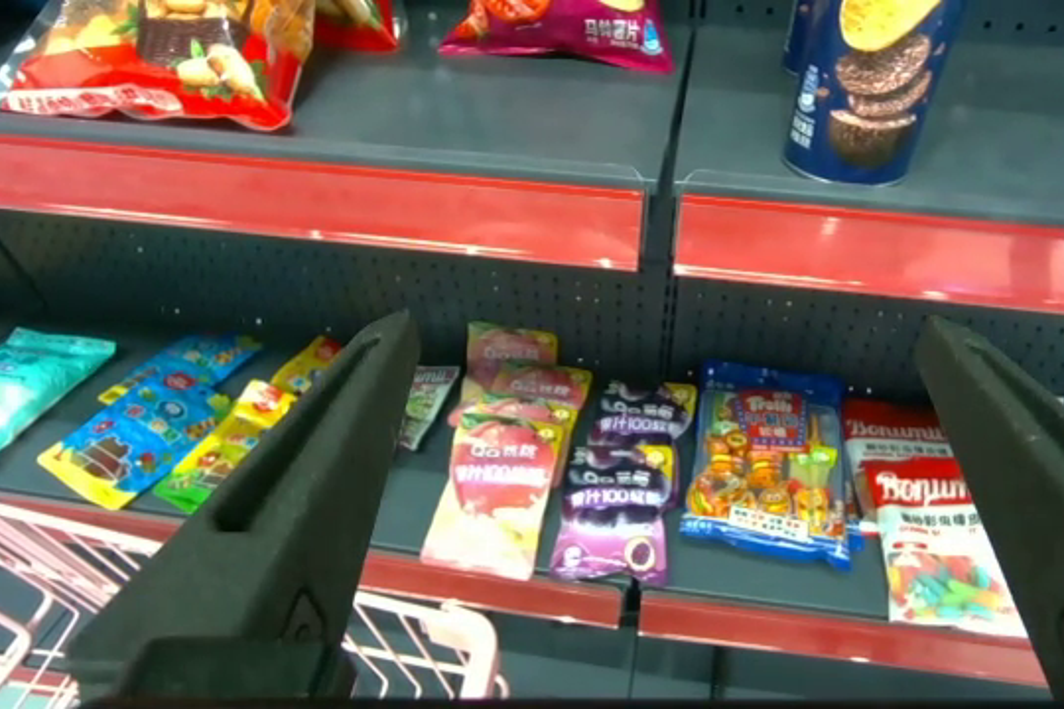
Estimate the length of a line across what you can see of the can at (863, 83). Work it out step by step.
Actual size ≈ 6.1 cm
Edges: (802, 68), (929, 99)
Apparent size = √((929 − 802)² + (99 − 68)²) = 131 px
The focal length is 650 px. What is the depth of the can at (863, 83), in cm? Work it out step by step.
Depth = focal length × actual size / apparent size = 650 × 6.1 / 131 = 30.3 cm
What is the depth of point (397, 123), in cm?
36.9
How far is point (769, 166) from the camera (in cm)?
34.1
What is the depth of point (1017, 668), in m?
0.576
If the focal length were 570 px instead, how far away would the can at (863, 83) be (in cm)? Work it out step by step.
Depth = focal length × actual size / apparent size = 570 × 6.1 / 131 = 26.5 cm
